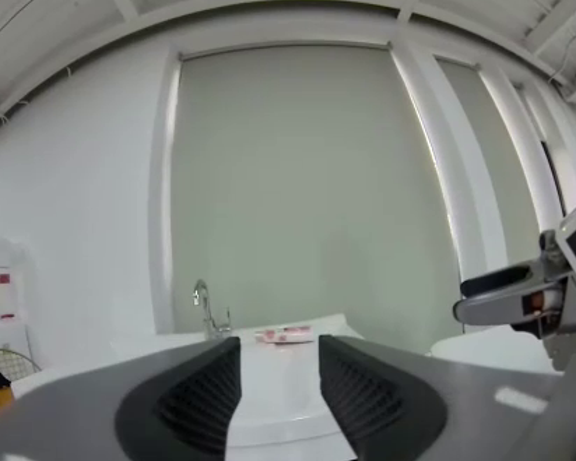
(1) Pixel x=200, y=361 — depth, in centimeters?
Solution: About 7.8 cm from the camera.
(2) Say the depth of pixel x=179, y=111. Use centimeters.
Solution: Looks like 109.2 cm.
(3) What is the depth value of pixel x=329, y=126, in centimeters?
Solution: 109.0 cm from the camera.
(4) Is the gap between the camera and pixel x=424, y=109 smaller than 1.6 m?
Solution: Yes
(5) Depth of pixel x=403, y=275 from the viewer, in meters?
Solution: Estimated at 0.948 m.
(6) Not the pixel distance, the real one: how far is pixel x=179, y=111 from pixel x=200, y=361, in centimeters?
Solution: Looks like 142.2 cm.
